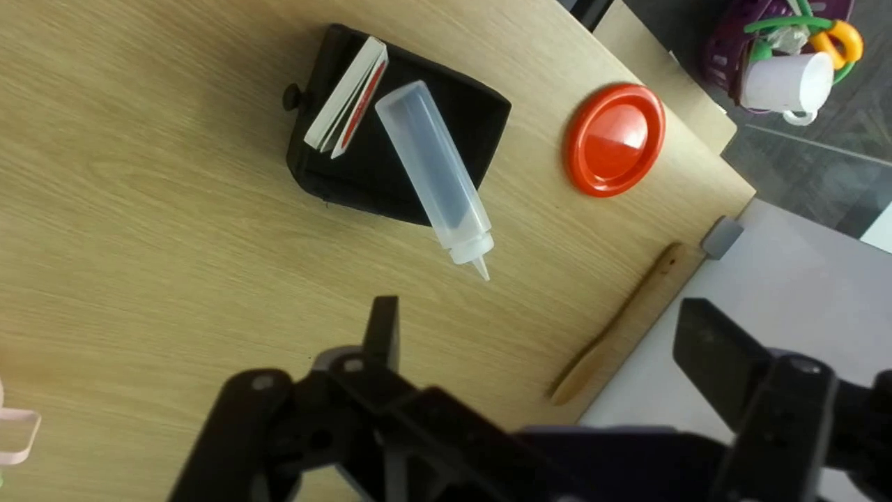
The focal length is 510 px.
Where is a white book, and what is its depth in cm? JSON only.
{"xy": [347, 97], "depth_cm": 37.5}
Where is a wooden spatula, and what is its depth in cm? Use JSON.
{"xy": [626, 325], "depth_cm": 75.7}
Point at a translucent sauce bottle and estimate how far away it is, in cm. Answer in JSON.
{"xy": [442, 168], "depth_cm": 44.6}
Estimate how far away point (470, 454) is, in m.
0.08
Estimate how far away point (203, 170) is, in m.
0.45
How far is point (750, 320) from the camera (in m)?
0.72
